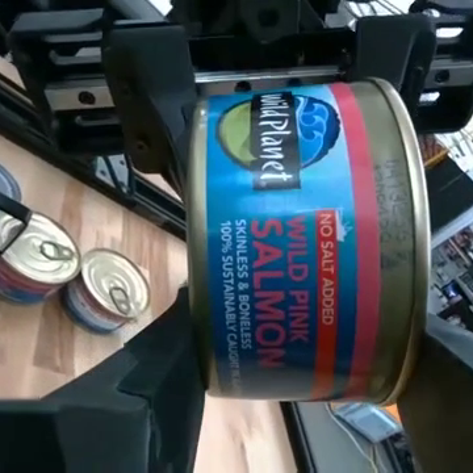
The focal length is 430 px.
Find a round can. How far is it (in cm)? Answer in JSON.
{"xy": [309, 234], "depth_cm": 8.4}
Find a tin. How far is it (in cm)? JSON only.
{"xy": [37, 264], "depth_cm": 38.1}
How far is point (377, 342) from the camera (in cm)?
8.7
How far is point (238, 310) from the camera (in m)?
0.09
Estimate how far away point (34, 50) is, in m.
0.15
